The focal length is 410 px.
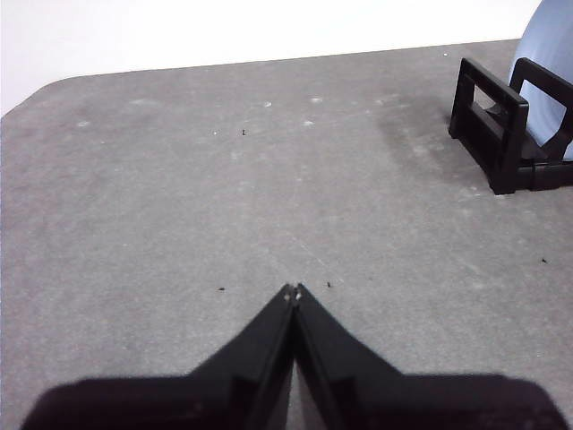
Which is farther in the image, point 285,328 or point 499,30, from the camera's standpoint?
point 499,30

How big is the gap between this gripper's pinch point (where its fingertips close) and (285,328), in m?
0.03

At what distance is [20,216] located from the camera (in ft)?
1.16

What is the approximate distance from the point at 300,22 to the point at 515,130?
0.45 m

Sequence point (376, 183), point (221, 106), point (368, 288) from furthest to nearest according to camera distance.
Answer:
point (221, 106)
point (376, 183)
point (368, 288)

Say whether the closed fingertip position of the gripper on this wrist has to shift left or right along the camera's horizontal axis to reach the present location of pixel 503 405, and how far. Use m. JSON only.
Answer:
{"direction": "right", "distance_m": 0.027}

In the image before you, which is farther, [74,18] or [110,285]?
[74,18]

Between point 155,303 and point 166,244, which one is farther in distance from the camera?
point 166,244

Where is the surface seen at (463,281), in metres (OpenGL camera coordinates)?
(0.109, -0.043, -0.263)

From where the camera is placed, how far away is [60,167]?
1.384 ft

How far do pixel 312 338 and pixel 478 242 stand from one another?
23.6 centimetres

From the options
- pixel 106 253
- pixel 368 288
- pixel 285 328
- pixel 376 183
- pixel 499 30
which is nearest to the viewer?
pixel 285 328

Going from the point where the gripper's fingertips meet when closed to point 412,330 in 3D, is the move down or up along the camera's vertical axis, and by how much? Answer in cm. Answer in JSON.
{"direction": "down", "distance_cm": 3.9}

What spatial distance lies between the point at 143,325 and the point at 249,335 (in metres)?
0.18

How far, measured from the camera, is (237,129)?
1.536 ft

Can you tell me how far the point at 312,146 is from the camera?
1.393 feet

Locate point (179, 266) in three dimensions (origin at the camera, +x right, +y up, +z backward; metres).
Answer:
(-0.081, -0.036, -0.291)

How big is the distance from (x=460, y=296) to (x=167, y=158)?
31.0cm

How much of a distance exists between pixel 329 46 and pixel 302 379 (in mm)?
659

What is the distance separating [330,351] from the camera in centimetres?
8.8

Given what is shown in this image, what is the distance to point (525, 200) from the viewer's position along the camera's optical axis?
32.8cm

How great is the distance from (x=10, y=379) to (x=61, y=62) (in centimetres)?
60.0

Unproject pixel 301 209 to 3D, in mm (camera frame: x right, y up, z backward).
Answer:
(6, 5, -337)

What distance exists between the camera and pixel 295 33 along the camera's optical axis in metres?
0.66

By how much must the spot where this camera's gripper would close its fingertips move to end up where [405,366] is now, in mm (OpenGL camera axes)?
(60, -54, -85)

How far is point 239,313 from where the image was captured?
0.25 m

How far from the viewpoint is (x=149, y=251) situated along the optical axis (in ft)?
1.00
